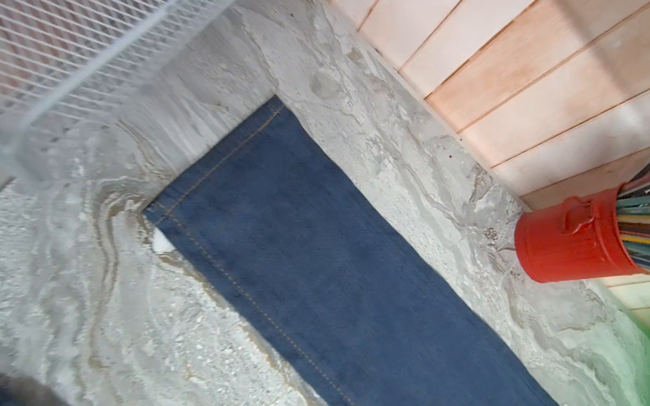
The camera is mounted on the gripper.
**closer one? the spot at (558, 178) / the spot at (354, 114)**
spot at (354, 114)

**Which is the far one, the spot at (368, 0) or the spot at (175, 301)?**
spot at (368, 0)

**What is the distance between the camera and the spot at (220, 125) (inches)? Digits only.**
12.5

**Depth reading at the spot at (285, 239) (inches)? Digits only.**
12.3

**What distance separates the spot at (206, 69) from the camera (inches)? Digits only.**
12.9

